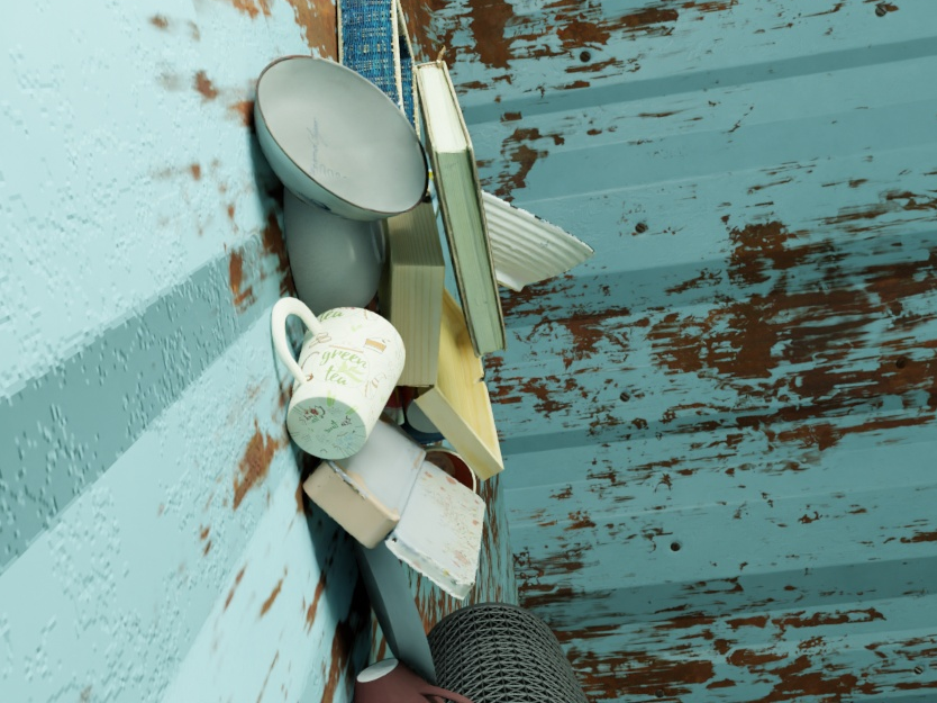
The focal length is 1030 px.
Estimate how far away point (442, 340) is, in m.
0.946
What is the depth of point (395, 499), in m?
0.828
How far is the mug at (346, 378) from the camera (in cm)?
76.0
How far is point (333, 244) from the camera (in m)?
0.834
